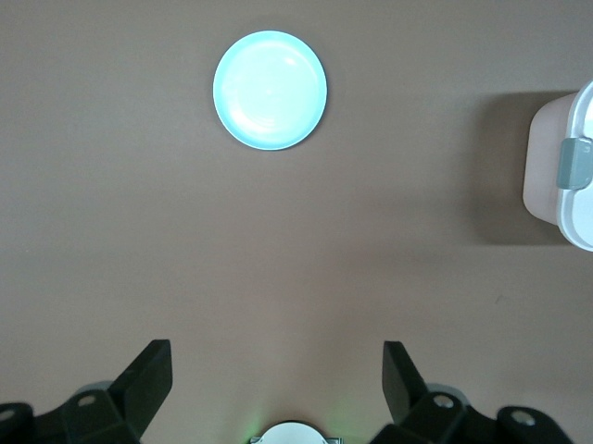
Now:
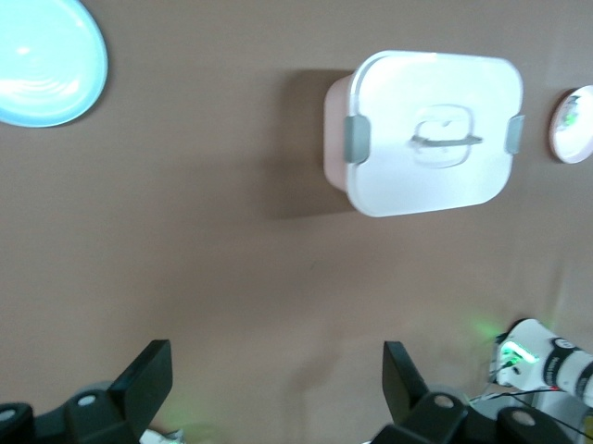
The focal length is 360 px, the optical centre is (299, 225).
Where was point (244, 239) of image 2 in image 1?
[426, 261]
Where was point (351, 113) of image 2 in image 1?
[572, 135]
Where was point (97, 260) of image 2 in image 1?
[295, 264]
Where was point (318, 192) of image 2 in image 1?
[512, 221]
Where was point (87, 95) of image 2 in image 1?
[307, 125]
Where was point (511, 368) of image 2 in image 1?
out of view
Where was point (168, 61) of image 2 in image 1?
[375, 93]
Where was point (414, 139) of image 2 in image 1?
out of view
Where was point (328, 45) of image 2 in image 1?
[540, 66]
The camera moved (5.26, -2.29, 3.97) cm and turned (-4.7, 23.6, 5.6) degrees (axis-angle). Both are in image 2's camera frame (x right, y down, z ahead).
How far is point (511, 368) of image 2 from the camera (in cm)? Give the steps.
Same point in image 1: out of view, so can't triangulate
Estimated depth ≈ 99.8 cm
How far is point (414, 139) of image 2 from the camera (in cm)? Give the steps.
Same point in image 1: out of view, so can't triangulate
Estimated depth ≈ 54.0 cm
